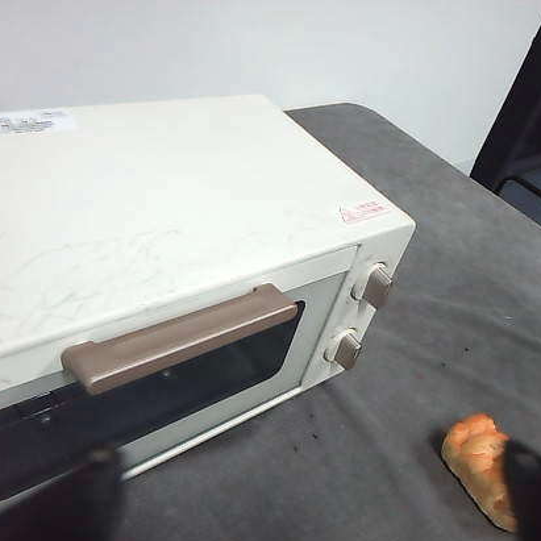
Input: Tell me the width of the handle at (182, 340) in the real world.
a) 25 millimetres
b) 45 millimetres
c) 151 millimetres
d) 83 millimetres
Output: a) 25 millimetres
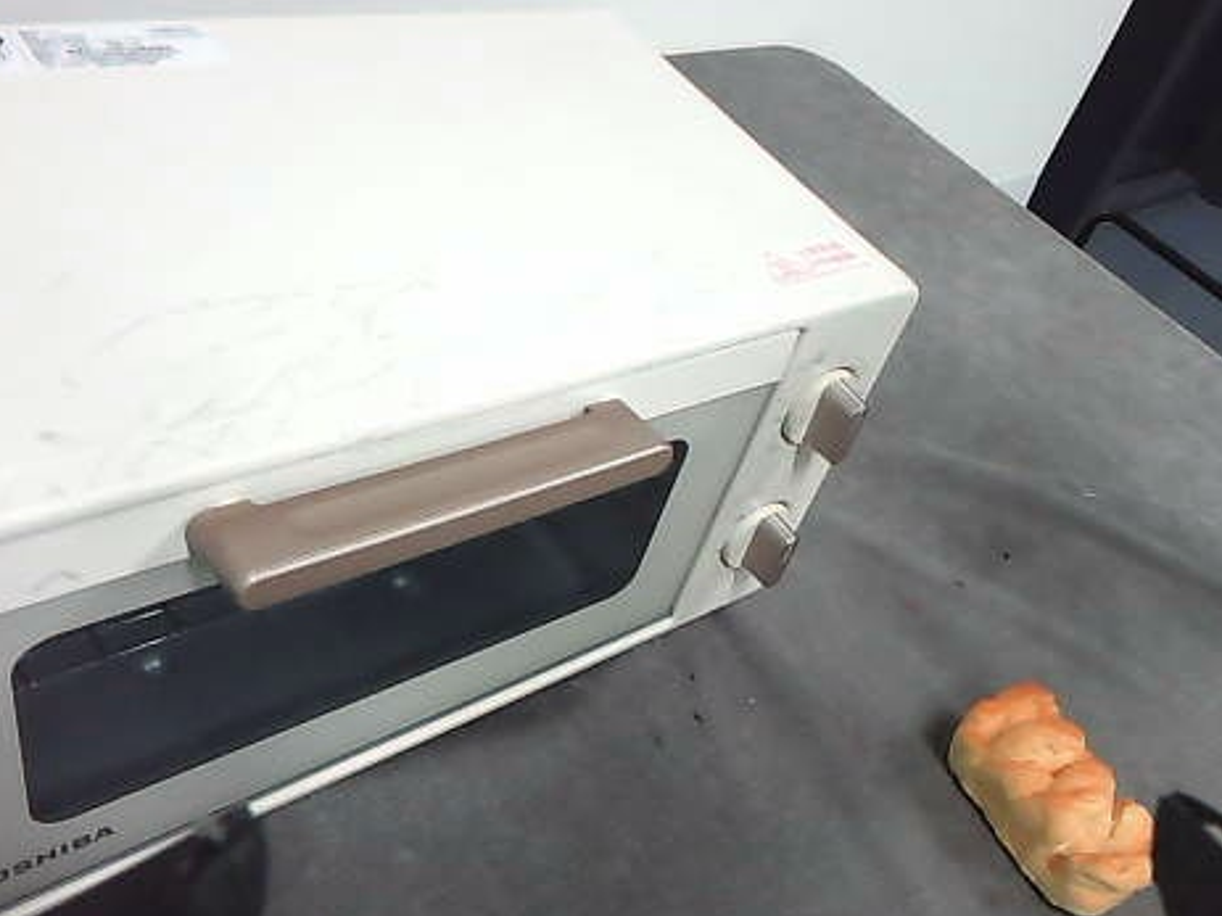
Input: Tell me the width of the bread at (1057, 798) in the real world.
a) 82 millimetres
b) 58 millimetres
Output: b) 58 millimetres
